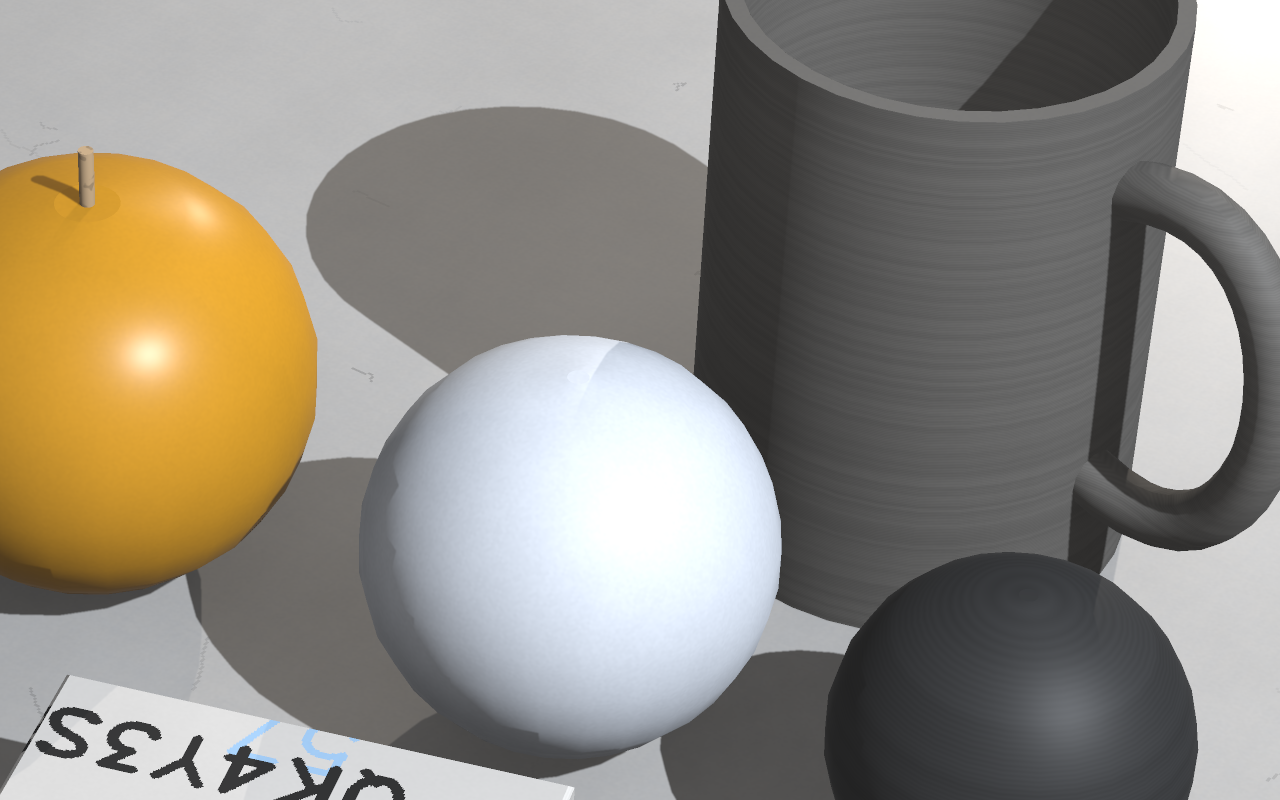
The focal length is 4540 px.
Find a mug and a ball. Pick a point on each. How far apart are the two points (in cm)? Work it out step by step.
Mug: at (964, 282), depth ≈ 71.0 cm
Ball: at (570, 546), depth ≈ 68.2 cm
Gap in the image plane ≈ 7.3 cm
Depth gap = 71.0 − 68.2 = 2.8 cm
Distance = √(gap in the image plane² + depth gap²) = √(7.3² + 2.8²) = 7.8 cm
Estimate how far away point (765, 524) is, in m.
0.702
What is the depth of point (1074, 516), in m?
0.751
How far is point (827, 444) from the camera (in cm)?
73.5
